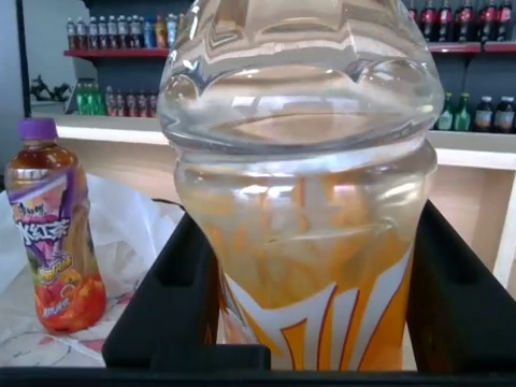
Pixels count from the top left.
Please report the distance between the lens and the bottle at pixel (44, 172). -> 313 millimeters
The bottle at pixel (44, 172) — how long is it? -> 217 millimeters
